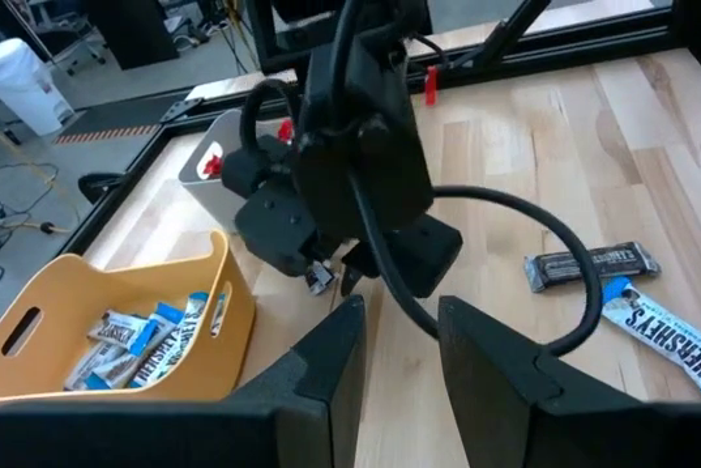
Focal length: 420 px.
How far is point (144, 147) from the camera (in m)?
0.66
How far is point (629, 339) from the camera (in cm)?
28.0
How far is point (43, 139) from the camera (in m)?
3.33
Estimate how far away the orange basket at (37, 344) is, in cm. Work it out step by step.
True size ≈ 21.1 cm
Edges: (0, 319), (253, 315)
Size in pixels = √((253 - 0)² + (319 - 315)²) = 253 px
Distance from the camera = focal length · true size / size in pixels = 420 · 21.1 / 253 = 35.0 cm
